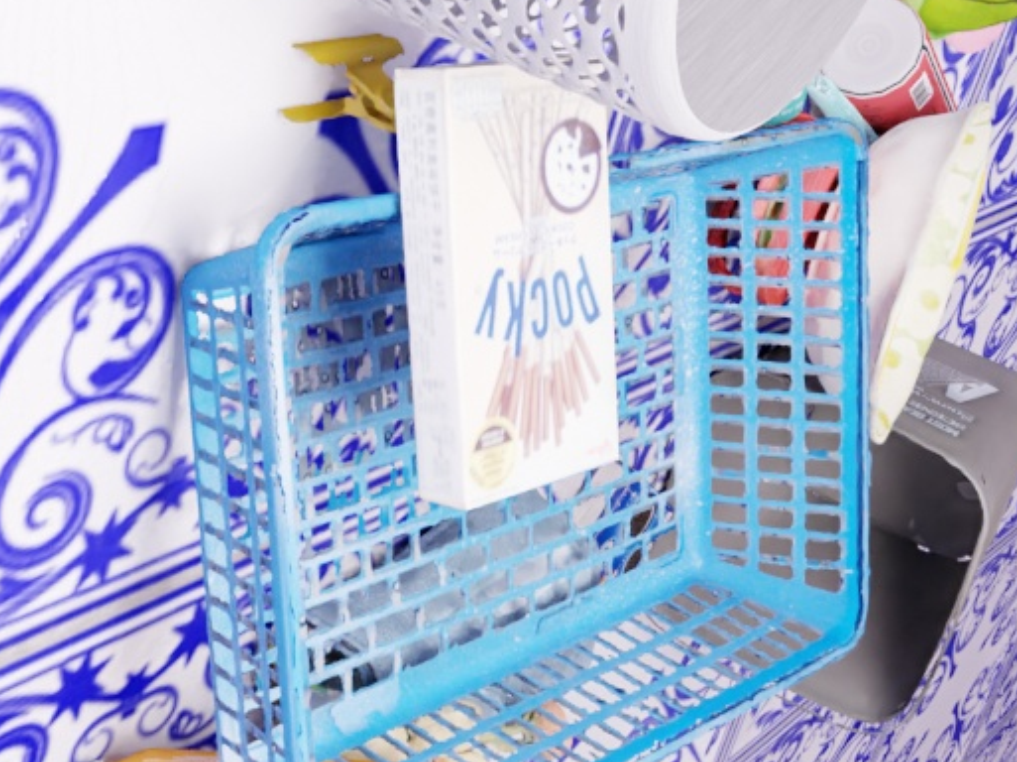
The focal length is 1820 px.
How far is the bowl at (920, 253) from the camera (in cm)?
97.8
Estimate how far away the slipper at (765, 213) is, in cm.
98.2
